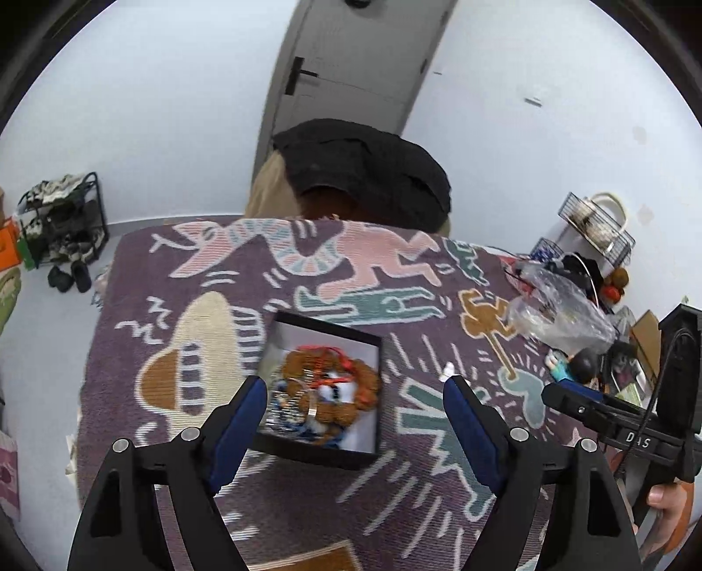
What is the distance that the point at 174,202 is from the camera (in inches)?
51.89

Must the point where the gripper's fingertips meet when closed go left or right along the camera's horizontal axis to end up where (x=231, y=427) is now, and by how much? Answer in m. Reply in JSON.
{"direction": "left", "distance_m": 0.040}

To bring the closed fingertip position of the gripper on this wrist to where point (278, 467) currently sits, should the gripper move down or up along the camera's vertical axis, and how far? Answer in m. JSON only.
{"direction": "down", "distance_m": 0.103}

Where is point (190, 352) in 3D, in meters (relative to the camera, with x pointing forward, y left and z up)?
(0.240, 0.168, -0.048)

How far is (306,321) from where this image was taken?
247 millimetres

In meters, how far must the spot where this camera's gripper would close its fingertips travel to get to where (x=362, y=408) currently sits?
0.09

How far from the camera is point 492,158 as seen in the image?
3.213ft

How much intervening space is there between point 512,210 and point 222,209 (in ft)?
5.34

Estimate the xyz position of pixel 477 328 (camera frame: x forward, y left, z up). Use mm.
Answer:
(408, -202, -38)

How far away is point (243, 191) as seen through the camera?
1489 millimetres

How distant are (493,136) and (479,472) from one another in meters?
1.35

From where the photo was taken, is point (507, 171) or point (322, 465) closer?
point (322, 465)

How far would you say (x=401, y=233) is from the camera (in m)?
0.48

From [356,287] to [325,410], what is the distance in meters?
0.22

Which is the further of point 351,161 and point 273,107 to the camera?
point 273,107

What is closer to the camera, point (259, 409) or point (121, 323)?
point (259, 409)

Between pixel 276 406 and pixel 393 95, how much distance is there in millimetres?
1793

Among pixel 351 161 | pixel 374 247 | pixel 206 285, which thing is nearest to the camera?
pixel 206 285

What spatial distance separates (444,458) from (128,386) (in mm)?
329

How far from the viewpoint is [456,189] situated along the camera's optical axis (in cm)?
121.6

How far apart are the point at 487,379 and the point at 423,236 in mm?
294

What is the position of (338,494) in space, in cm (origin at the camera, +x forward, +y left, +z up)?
(19.3, 1.3, -16.3)

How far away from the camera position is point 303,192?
0.53 meters

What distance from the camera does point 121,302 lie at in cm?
23.6

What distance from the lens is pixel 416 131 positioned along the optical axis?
140.1 centimetres

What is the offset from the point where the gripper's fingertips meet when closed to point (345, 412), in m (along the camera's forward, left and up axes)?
(0.066, 0.006, -0.047)

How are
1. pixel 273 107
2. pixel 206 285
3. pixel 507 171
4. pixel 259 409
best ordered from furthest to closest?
pixel 273 107
pixel 507 171
pixel 206 285
pixel 259 409
